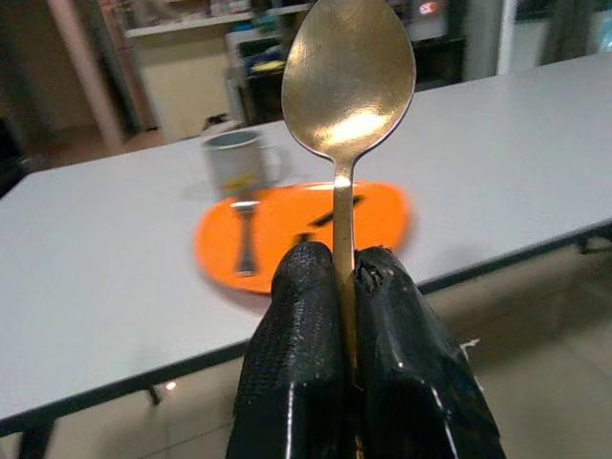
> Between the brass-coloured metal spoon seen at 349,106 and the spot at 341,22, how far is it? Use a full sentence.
As the crow flies, the spot at 341,22 to the brass-coloured metal spoon seen at 349,106 is 28mm.
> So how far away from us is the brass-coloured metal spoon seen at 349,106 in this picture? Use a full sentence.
Relative to the camera, the brass-coloured metal spoon seen at 349,106 sits at a depth of 123mm.
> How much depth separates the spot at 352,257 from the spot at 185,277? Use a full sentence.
Depth-wise, the spot at 185,277 exceeds the spot at 352,257 by 270mm.
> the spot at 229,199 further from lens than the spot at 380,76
yes
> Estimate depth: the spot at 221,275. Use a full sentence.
Looking through the camera, the spot at 221,275 is about 339mm away.
